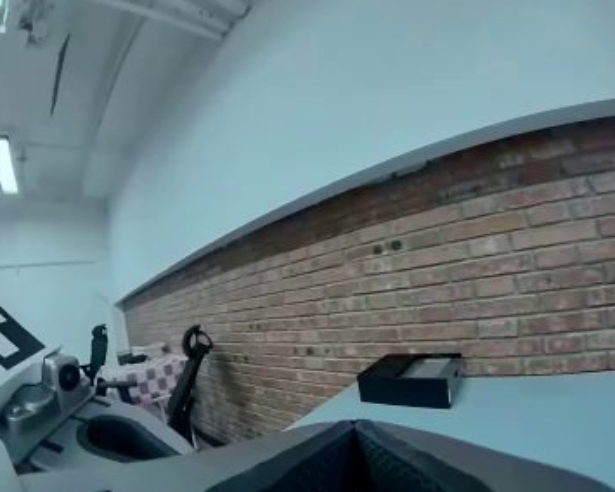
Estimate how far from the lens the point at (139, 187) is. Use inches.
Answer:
97.1
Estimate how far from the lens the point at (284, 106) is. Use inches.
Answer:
40.7
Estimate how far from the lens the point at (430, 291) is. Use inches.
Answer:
28.5
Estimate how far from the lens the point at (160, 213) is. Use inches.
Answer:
77.1
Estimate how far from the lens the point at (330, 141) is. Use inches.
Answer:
34.0
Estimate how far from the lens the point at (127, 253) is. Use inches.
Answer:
109.3
